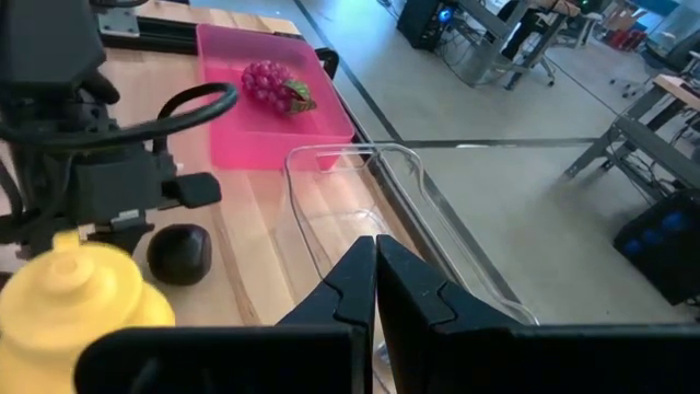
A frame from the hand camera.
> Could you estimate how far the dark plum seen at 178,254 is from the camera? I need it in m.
about 0.30 metres
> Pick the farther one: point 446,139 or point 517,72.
point 517,72
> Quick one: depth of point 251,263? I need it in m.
about 0.37 metres
